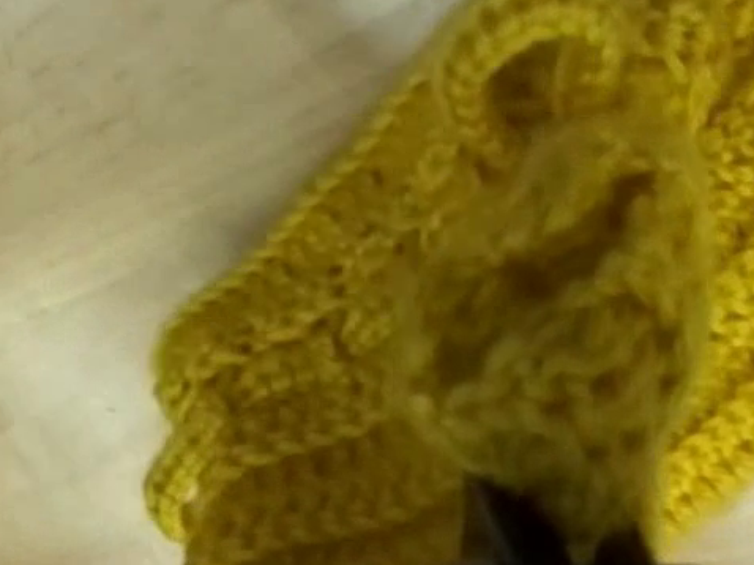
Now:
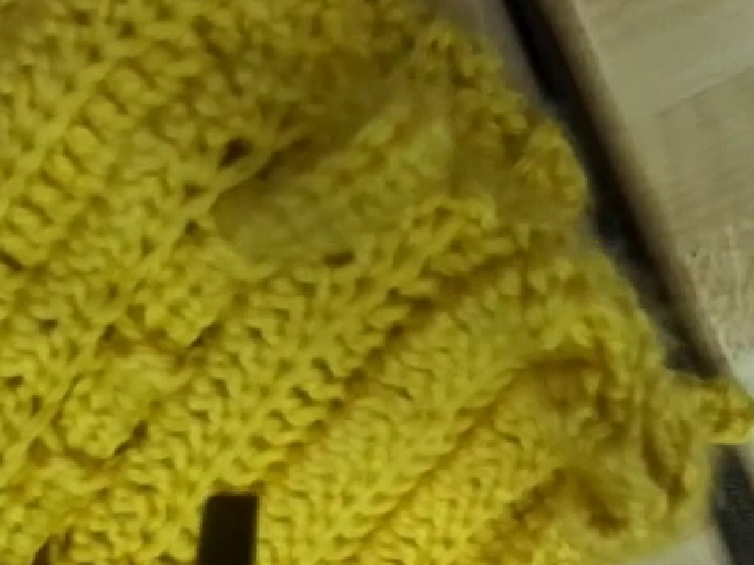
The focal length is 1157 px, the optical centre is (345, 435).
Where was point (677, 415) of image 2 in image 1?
moved
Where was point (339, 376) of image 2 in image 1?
moved
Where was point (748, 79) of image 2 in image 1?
out of view
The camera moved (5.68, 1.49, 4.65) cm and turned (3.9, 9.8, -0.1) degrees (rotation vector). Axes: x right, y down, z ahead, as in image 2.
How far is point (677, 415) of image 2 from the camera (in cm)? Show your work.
In image 1: it moved, so can't triangulate
Depth by eye ≈ 21.6 cm
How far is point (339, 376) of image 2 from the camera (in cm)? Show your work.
In image 1: it moved, so can't triangulate
Depth by eye ≈ 21.9 cm
